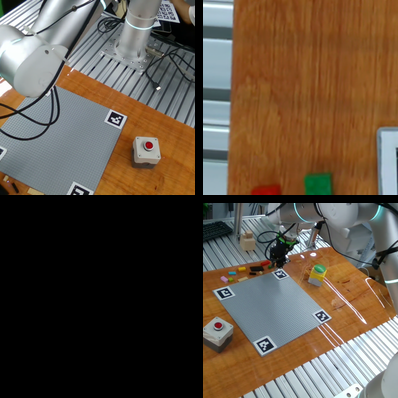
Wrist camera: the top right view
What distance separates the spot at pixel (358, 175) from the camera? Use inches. 11.6
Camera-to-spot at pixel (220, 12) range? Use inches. 12.1
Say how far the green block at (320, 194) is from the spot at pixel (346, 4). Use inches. 4.6
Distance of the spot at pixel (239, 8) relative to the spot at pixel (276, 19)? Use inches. 1.0
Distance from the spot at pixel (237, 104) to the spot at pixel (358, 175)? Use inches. 3.5
